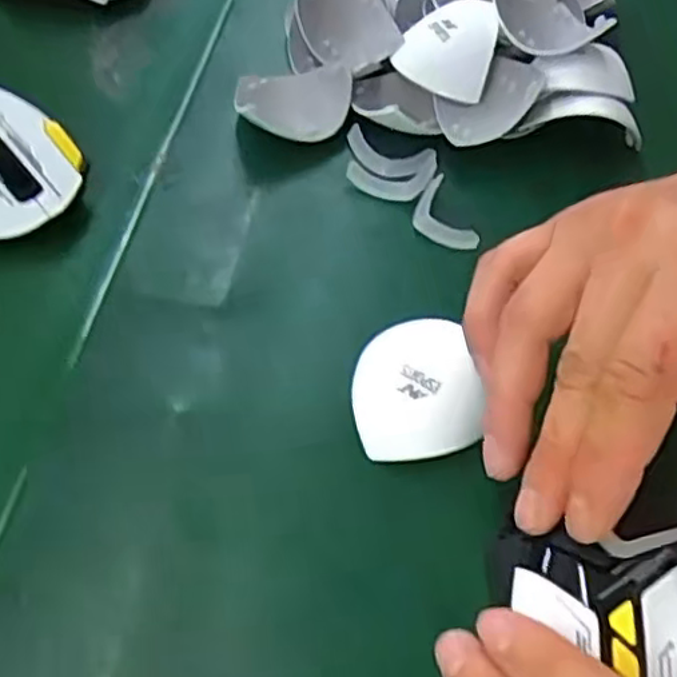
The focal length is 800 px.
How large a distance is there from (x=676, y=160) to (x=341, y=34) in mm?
204

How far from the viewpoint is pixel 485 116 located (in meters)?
0.406

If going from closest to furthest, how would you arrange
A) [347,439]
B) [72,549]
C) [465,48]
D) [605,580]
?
[605,580]
[72,549]
[347,439]
[465,48]

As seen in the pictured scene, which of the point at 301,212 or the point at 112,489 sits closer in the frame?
the point at 112,489

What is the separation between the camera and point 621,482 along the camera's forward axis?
0.236 m

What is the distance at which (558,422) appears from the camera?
0.257 m

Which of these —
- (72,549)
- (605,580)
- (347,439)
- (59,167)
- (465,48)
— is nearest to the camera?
(605,580)

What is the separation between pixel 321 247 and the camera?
378 millimetres

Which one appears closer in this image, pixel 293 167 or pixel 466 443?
pixel 466 443

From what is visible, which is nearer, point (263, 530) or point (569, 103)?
point (263, 530)

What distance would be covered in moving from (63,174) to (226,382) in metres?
0.128

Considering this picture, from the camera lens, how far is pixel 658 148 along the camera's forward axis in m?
0.454

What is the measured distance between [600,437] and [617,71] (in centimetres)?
24.5

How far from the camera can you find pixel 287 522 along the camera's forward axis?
0.958 ft

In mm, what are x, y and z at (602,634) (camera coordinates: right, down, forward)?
(79, 88, 238)

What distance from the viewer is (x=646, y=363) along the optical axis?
23.0cm

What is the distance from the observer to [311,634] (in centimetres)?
26.7

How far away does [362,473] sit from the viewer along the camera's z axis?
30.6cm

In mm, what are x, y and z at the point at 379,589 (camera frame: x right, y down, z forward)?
(14, 87, 277)

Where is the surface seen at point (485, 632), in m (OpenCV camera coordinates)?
(0.045, 0.090, 0.243)

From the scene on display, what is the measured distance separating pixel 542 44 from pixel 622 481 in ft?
0.829

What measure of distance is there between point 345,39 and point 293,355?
19.7cm

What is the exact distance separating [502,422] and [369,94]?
227mm
